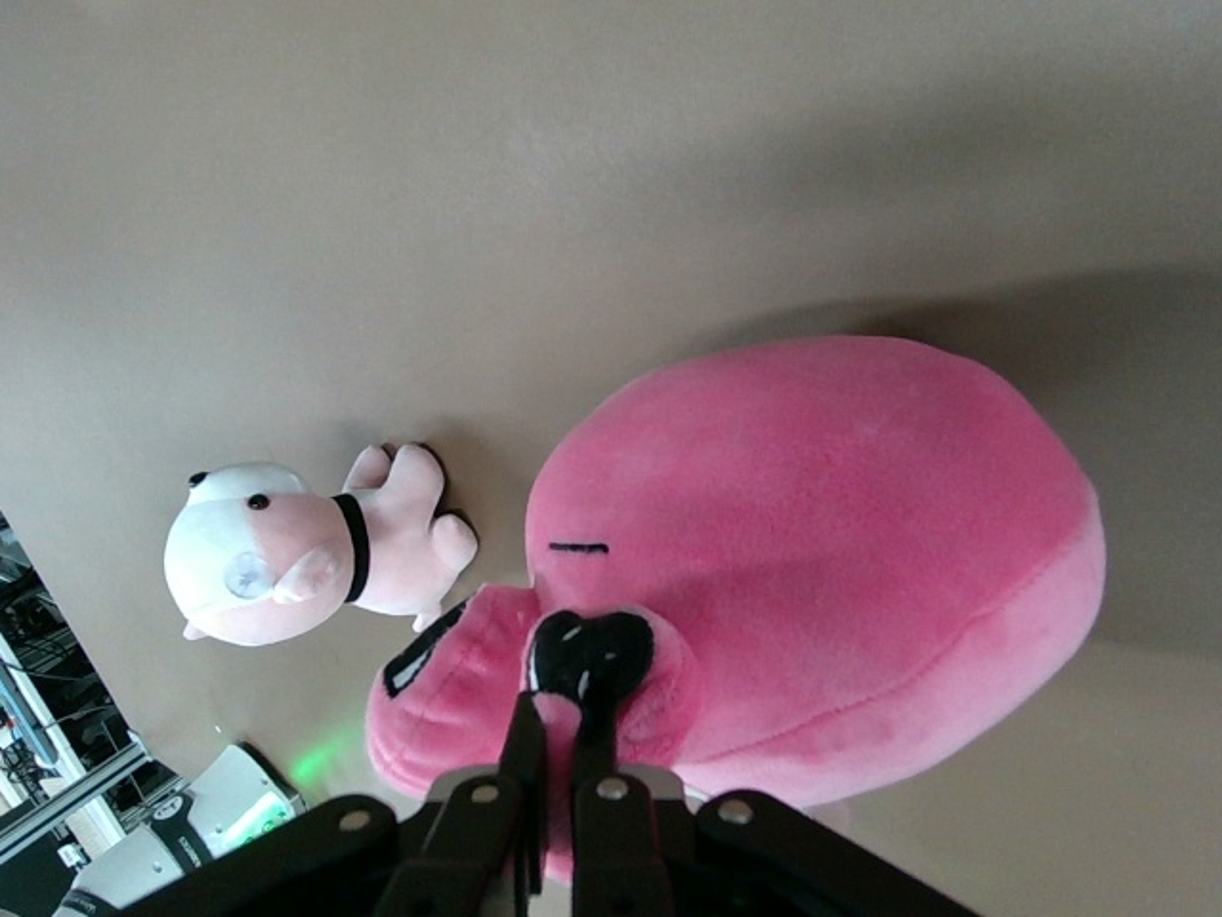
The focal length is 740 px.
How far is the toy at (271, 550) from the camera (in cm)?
44.7
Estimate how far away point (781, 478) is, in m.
0.207
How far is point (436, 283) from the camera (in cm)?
44.9
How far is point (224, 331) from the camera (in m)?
0.619
